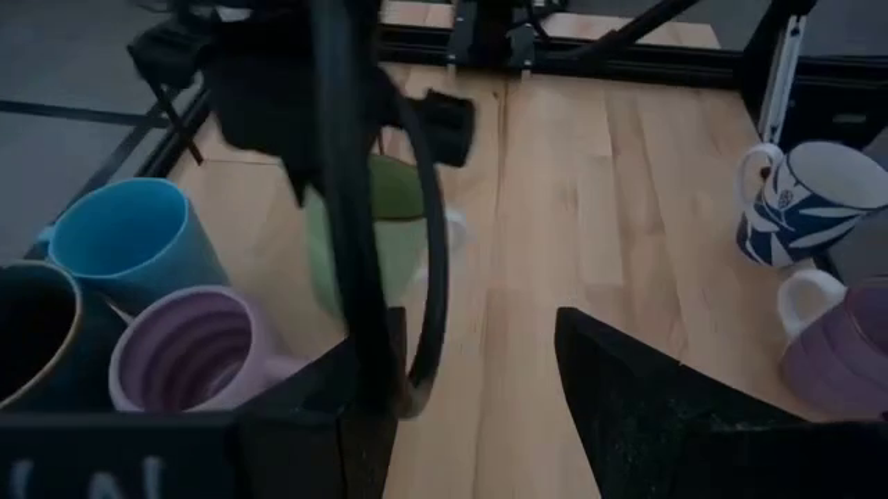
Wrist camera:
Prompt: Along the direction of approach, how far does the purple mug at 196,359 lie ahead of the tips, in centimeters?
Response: About 14.6 centimeters, forward only.

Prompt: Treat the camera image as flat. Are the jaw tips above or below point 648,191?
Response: In the camera image, the jaw tips are below point 648,191.

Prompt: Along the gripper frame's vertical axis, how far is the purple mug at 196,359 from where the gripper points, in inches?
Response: It's 4.1 inches down in the gripper's frame.

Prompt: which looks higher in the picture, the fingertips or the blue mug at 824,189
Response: In the picture, the blue mug at 824,189 appears higher than the fingertips.

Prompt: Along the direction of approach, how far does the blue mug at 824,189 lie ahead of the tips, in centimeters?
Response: About 28.4 centimeters, forward only.

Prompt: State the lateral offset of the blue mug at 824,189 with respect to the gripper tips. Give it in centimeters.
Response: Best guess: 31.5 centimeters to the right.

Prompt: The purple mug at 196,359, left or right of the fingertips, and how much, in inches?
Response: I'd say 6.7 inches to the left.

